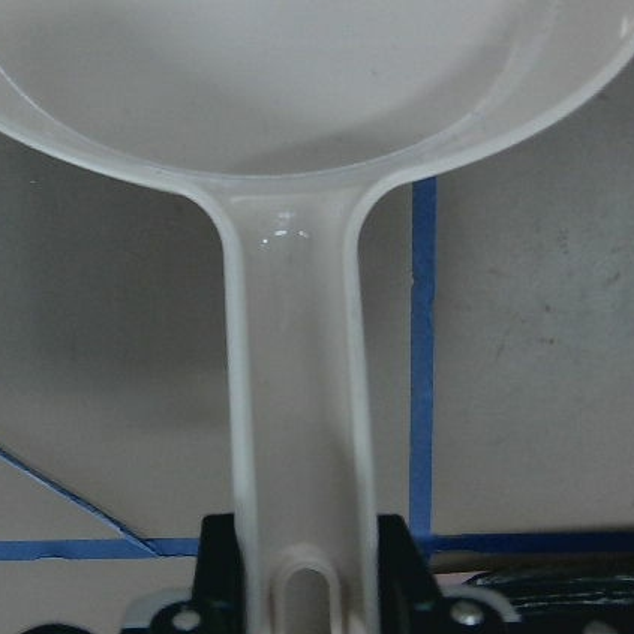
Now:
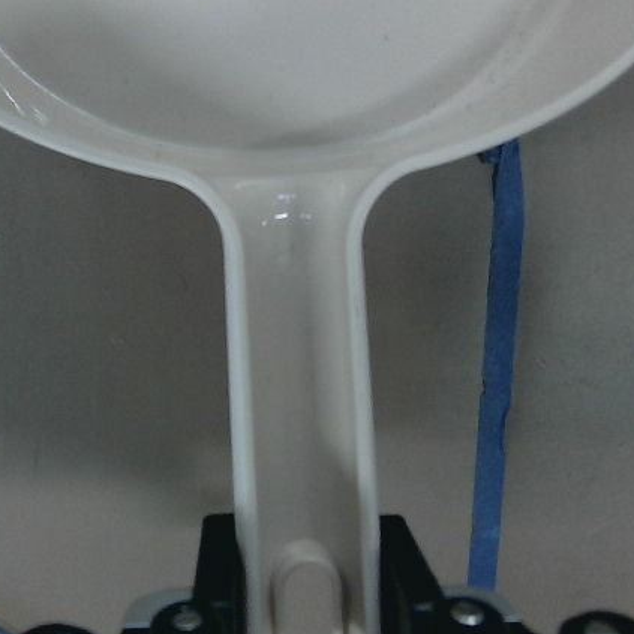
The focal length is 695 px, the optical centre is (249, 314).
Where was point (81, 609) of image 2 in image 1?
[113, 465]
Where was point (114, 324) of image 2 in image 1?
[128, 243]
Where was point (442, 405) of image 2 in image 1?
[382, 295]
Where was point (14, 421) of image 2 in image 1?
[55, 321]
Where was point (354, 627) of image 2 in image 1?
moved
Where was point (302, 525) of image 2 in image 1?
moved
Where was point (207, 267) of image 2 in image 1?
hidden
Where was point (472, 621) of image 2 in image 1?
on the gripper
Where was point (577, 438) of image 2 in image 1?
[489, 317]
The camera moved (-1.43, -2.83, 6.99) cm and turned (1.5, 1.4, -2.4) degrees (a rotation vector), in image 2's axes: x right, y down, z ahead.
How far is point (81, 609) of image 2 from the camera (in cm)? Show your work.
In image 1: (113, 465)
Lens distortion: small
With the camera's turn undone = (113, 465) rotated by (-1.5, -1.4, 2.4) degrees = (88, 479)
Disparity in y = 479 - 609 = -130 px
Pixels from centre = 479 - 314 = 165 px
Depth = (focal length * move down - pixels from centre * move ahead) / disparity = (695 * (-2.83) - 165 * 6.99) / (-130) = (-1966.85 - 1153.35) / (-130) = -3120.2 / (-130) = 24.0 cm
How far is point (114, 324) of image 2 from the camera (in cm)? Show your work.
In image 1: (128, 243)
Lens distortion: small
With the camera's turn undone = (128, 243) rotated by (-1.5, -1.4, 2.4) degrees = (113, 256)
Disparity in y = 256 - 324 = -68 px
Pixels from centre = 256 - 314 = -58 px
Depth = (focal length * move down - pixels from centre * move ahead) / disparity = (695 * (-2.83) - (-58) * 6.99) / (-68) = (-1966.85 - (-405.42)) / (-68) = -1561.43 / (-68) = 23.0 cm
